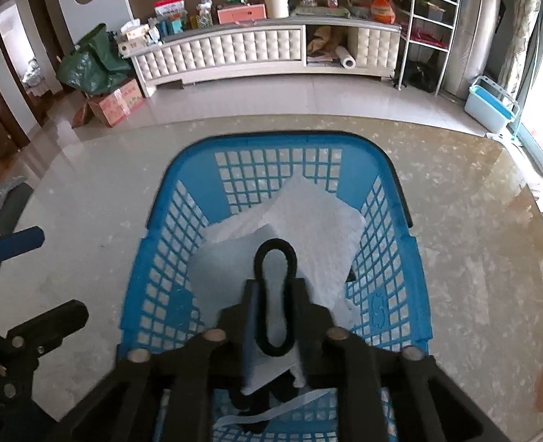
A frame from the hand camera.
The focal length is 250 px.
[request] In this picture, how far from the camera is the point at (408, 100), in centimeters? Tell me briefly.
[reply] The point at (408, 100) sits 118.2 centimeters from the camera.
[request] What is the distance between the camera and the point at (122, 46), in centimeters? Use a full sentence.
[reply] The z-distance from the camera to the point at (122, 46) is 102.6 centimeters.
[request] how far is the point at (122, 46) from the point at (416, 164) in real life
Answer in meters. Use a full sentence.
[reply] A straight line from the point at (416, 164) to the point at (122, 46) would be 1.650 meters long.
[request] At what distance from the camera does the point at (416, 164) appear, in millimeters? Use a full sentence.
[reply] The range from the camera to the point at (416, 164) is 334 millimeters.
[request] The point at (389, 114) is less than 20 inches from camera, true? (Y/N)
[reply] N
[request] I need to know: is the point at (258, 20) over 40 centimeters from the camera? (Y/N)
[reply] Y
